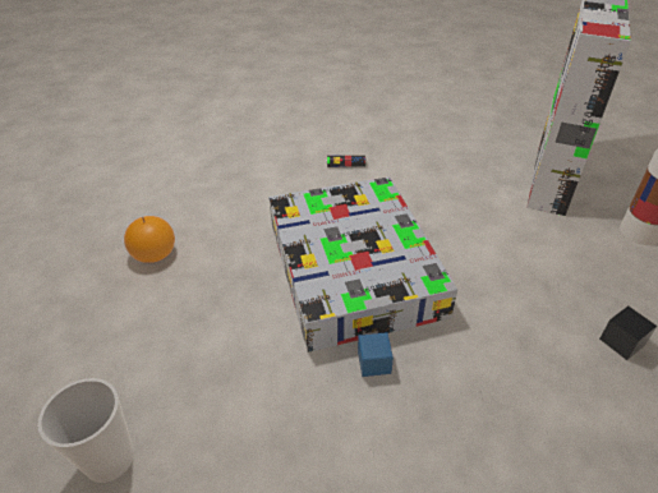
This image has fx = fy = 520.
> delta depth the battery at pixel (346, 161) vs pixel (326, 219)?
18.2 centimetres
> delta depth pixel (449, 243) vs pixel (441, 317)?
11.5 centimetres
> How far is pixel (87, 314) from where the picture was taken?
70.3 centimetres
> Need depth of the box at pixel (358, 262) from the camera.
68.4 centimetres
> what is distance of the block at pixel (374, 354) to the camera
60.5 centimetres
> What depth would a depth sensor at the camera report for pixel (518, 432)?
57.0 centimetres
> Tell me how far into the scene pixel (391, 305) sits, measured from the camera.
63.3 centimetres
